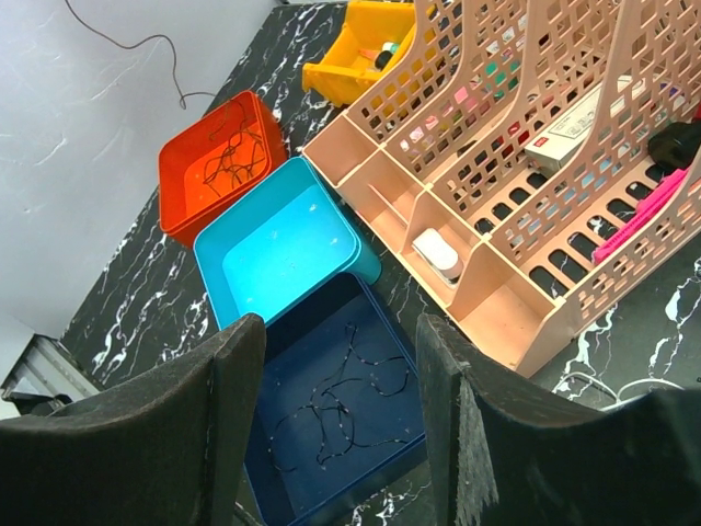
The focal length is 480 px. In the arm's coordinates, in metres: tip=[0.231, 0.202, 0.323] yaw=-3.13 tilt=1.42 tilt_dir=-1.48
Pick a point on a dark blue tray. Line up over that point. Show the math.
Dark blue tray: pixel (308, 492)
Going straight down, the gripper lands at: (522, 455)
Error right in the picture ≈ -0.203 m
Error up in the picture ≈ -0.019 m
Picture right, in the arm's axes = (cos(yaw), sin(yaw)) = (cos(-3.13), sin(-3.13)) = (-1.000, -0.012)
Picture up, in the arm's axes = (-sin(yaw), cos(yaw)) = (0.012, -1.000)
Move = error right · picture right + error up · picture up = -0.203 · (-1.000, -0.012) + (-0.019) · (0.012, -1.000) = (0.203, 0.021) m
Target = tip + move = (0.231, 0.202) + (0.203, 0.021) = (0.434, 0.223) m
Length of the move = √(0.203² + 0.021²) = 0.204 m
Lined up to begin with (within 0.02 m)? 0.204 ≥ 0.02, so no
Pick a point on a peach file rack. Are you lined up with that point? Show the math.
Peach file rack: pixel (424, 192)
Going straight down, the gripper lands at: (522, 455)
Error right in the picture ≈ -0.033 m
Error up in the picture ≈ 0.215 m
Picture right, in the arm's axes = (cos(yaw), sin(yaw)) = (cos(-3.13), sin(-3.13)) = (-1.000, -0.012)
Picture up, in the arm's axes = (-sin(yaw), cos(yaw)) = (0.012, -1.000)
Move = error right · picture right + error up · picture up = -0.033 · (-1.000, -0.012) + 0.215 · (0.012, -1.000) = (0.036, -0.215) m
Target = tip + move = (0.231, 0.202) + (0.036, -0.215) = (0.267, -0.013) m
Length of the move = √(0.036² + (-0.215)²) = 0.218 m
Lined up (within 0.02 m)? 0.218 ≥ 0.02, so no
